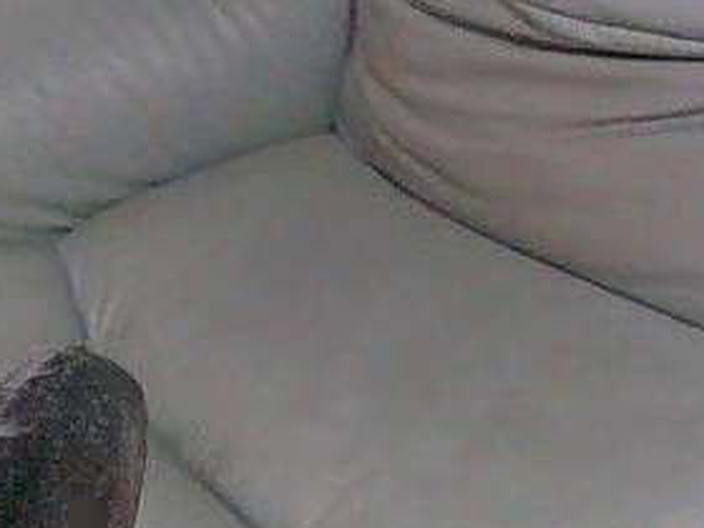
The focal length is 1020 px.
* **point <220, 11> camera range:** 911 millimeters.
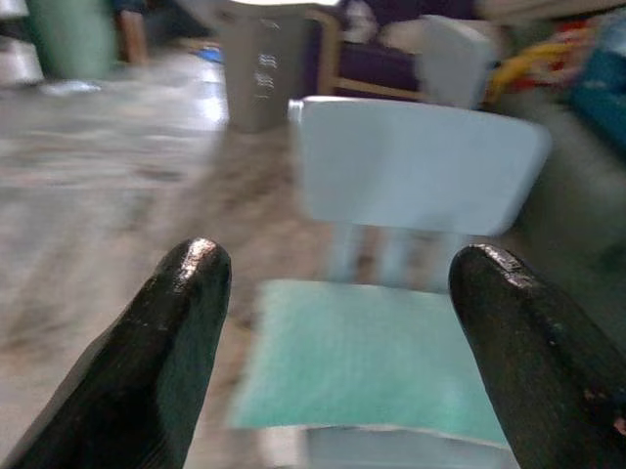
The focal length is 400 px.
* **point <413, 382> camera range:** 548 millimeters.
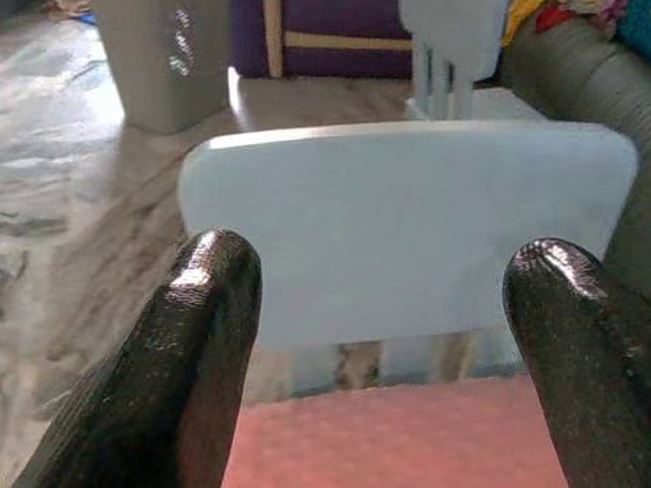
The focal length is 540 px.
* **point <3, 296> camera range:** 1186 millimeters.
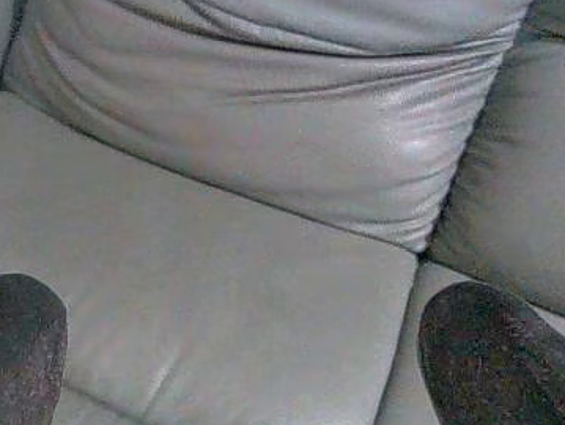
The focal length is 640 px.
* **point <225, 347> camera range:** 520 millimeters.
